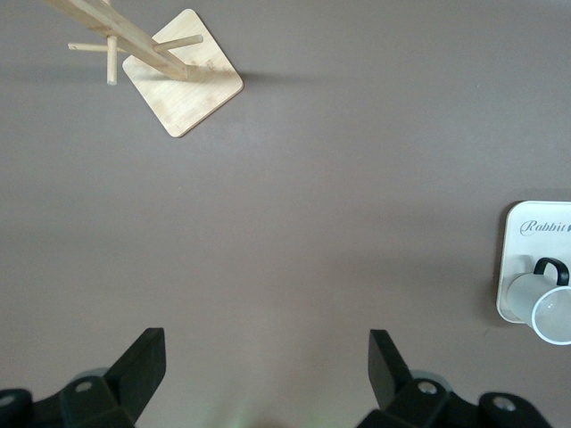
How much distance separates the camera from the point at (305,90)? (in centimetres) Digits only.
59.1
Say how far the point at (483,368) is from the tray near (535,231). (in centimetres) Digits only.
27.2
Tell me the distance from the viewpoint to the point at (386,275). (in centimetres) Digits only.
63.0
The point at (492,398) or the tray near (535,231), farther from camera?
tray near (535,231)
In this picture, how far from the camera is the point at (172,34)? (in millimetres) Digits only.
586
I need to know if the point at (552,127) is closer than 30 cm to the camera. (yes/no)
no
